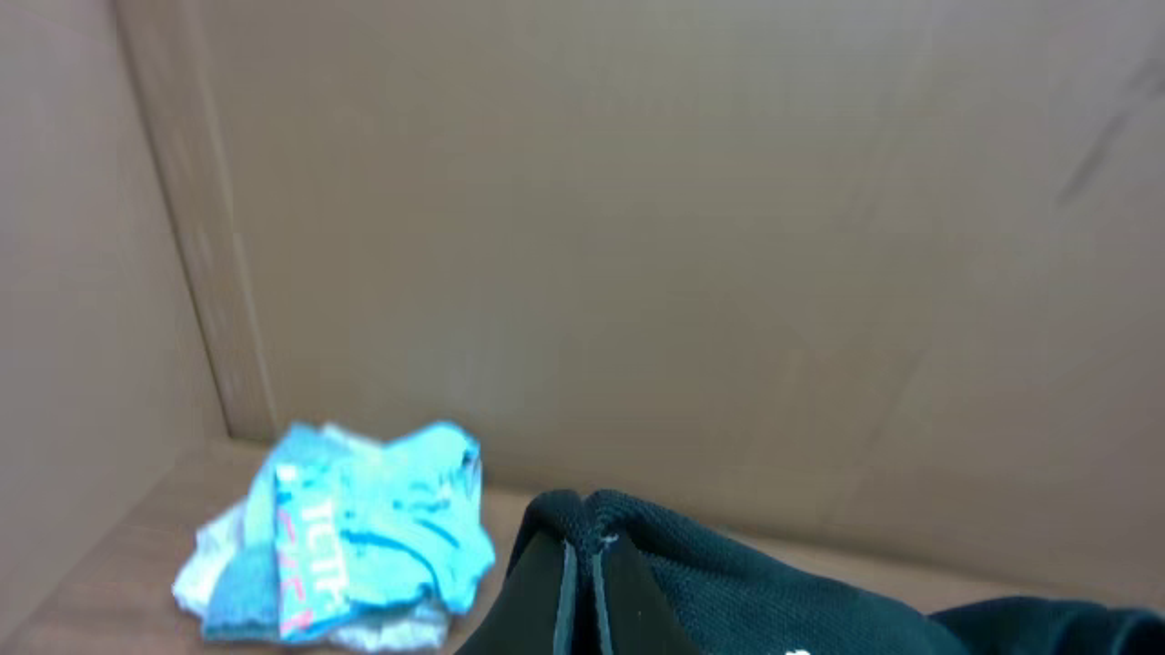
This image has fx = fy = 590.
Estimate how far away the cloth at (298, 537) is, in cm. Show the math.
True size ≈ 34.6 cm
Endpoints: (196, 539), (486, 535)
Apparent size = √((486 − 196)² + (539 − 535)²) = 290 px
Depth = focal length × true size ÷ apparent size = 590 × 34.6 ÷ 290 = 70.4 cm
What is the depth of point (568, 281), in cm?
66.4
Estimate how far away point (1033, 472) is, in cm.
72.5
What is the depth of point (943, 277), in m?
0.603
